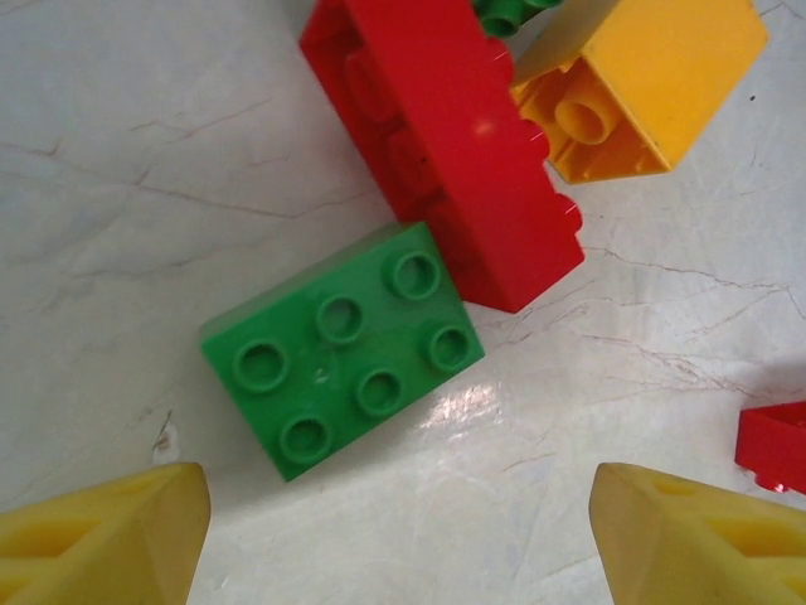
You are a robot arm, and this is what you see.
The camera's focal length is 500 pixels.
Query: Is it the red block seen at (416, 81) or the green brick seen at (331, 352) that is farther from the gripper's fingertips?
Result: red block
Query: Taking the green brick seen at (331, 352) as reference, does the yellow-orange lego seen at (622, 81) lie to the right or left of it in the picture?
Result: right
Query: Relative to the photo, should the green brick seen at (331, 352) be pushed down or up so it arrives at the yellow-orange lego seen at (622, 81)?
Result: up
